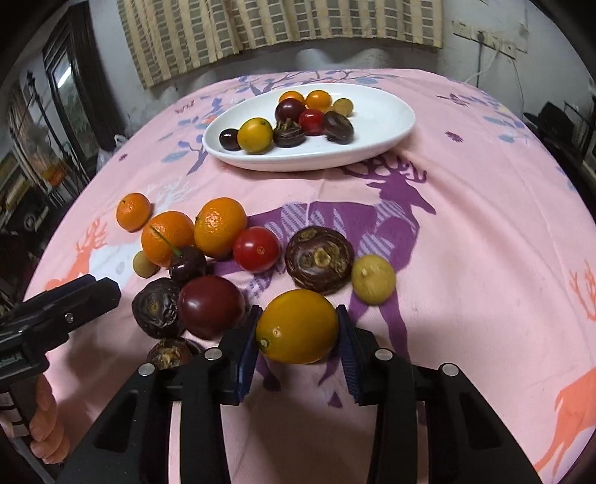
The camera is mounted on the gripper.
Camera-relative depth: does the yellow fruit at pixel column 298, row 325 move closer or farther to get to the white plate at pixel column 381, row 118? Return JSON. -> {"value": "farther"}
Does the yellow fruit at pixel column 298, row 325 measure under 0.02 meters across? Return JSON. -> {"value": false}
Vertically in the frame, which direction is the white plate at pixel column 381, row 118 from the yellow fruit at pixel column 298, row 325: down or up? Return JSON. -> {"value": "up"}
